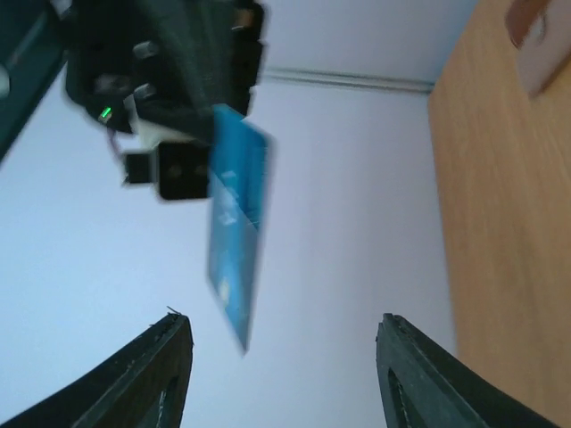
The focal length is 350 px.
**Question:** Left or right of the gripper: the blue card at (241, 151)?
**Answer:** Left, I think.

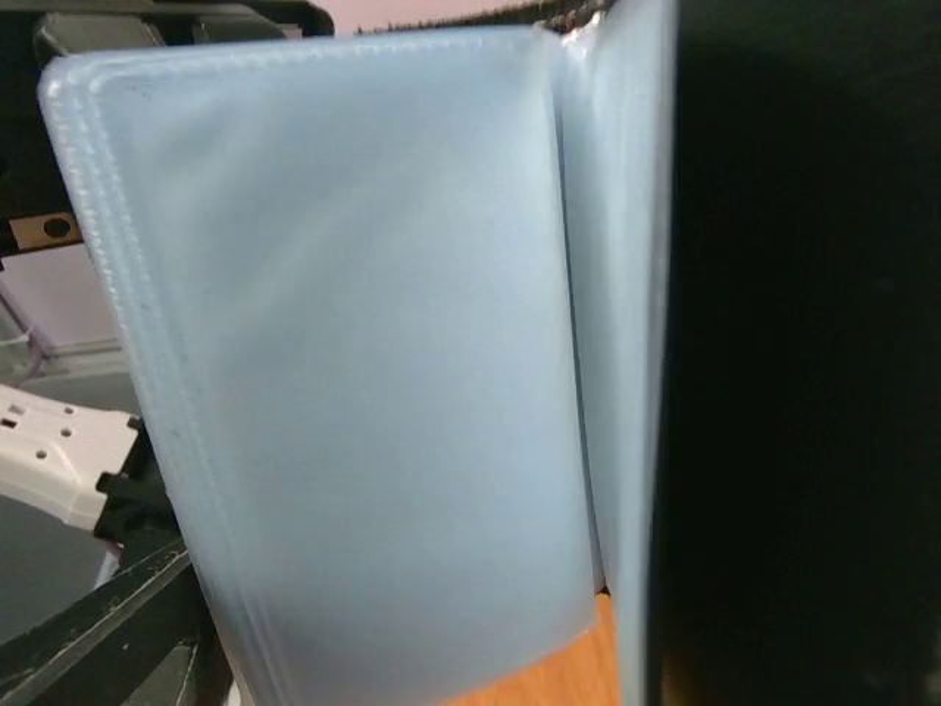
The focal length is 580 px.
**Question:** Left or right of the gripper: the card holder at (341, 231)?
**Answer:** Left, I think.

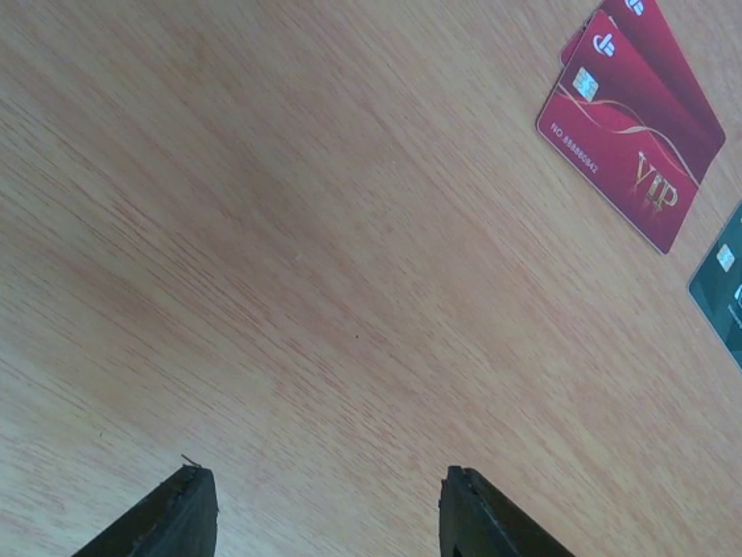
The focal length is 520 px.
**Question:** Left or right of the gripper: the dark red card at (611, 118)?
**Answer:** Right, I think.

